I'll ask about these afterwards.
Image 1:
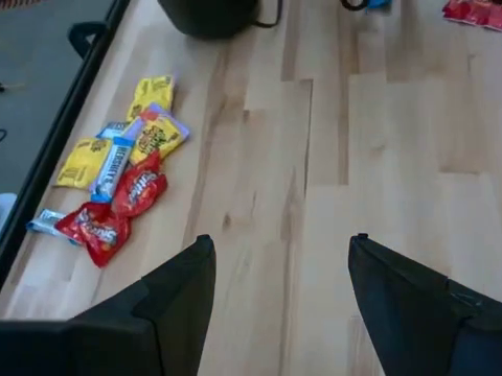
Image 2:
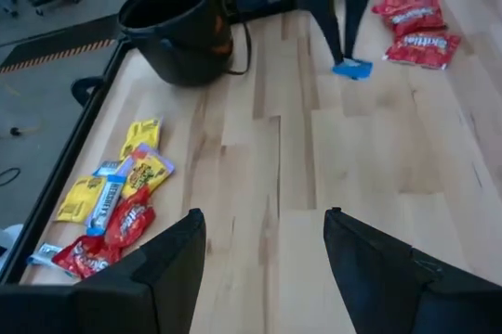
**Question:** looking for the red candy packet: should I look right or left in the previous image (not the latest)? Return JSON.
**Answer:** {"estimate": "left"}

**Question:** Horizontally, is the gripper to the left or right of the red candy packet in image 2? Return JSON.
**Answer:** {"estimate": "right"}

